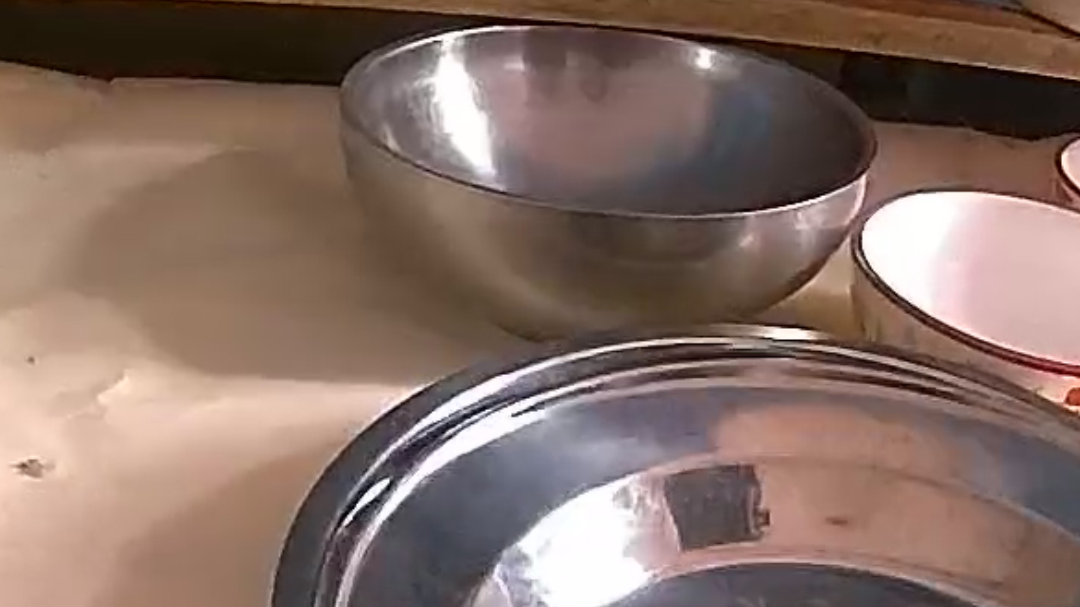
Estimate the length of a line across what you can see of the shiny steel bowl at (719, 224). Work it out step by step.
Real span: about 11.5 cm
Edge pixels: (351, 181), (864, 181)
Apparent span = 864 - 351 = 513 px
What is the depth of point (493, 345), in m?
0.309
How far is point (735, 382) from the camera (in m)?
0.252
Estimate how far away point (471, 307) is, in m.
0.297
